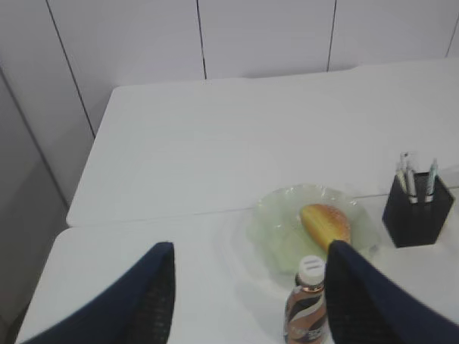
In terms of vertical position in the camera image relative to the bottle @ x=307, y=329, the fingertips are further up.
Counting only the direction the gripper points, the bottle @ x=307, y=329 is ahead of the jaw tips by 0.272 m.
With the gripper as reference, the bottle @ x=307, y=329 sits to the right.
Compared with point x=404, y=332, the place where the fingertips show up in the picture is higher.
